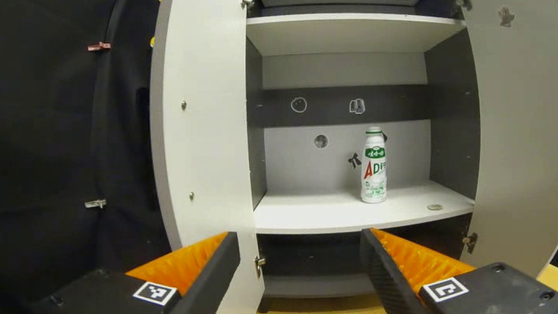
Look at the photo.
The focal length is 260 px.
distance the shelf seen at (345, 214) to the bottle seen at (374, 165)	0.145m
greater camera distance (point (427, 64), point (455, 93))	Point (427, 64)
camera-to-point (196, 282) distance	0.099m
